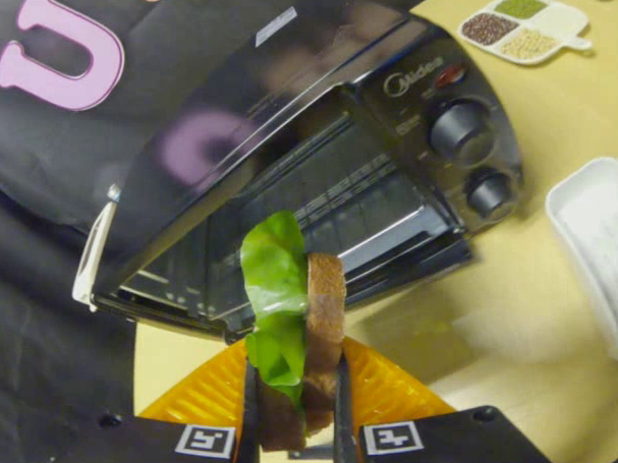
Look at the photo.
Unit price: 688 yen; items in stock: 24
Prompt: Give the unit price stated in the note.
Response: 688 yen

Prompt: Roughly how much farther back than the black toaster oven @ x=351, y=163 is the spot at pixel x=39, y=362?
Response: 0.278m

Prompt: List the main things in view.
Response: toaster oven, lettuce, bread, gripper, divided dish, white tray, table

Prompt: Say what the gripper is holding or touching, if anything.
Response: It is holding brown bread with a green lettuce leaf.

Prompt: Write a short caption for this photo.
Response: Gripper near a black toaster oven

